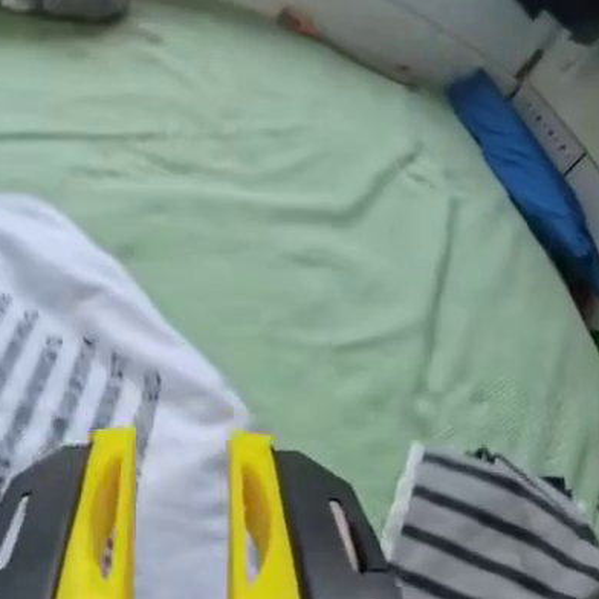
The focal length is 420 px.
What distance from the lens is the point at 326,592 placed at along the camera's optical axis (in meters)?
0.064

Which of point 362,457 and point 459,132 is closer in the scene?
point 362,457

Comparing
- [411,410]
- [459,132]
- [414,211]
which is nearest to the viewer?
[411,410]

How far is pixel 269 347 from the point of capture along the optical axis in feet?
1.189

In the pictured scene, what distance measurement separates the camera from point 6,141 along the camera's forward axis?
0.408 m

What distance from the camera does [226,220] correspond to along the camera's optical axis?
444mm

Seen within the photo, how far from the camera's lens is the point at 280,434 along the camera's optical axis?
0.314 meters

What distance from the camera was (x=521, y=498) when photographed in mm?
298

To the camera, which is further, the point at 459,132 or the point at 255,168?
the point at 459,132

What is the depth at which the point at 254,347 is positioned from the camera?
0.356 m

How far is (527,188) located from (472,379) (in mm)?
612

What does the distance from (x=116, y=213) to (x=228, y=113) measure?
301mm

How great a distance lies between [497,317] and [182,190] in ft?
1.417

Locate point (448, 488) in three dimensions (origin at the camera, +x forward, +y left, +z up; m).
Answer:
(0.306, -0.123, -0.136)

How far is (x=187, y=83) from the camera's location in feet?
2.111

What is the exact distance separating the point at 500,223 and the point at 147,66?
0.651 metres

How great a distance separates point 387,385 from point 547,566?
212mm

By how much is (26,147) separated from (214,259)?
10.15 inches

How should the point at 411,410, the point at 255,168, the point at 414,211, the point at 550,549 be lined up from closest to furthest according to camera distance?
the point at 550,549
the point at 411,410
the point at 255,168
the point at 414,211

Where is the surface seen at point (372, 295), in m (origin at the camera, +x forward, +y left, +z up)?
(0.467, -0.077, 0.006)

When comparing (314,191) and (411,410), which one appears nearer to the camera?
(411,410)

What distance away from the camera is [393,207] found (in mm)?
619

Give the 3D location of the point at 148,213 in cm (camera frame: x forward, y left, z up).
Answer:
(40.7, 14.1, 9.0)
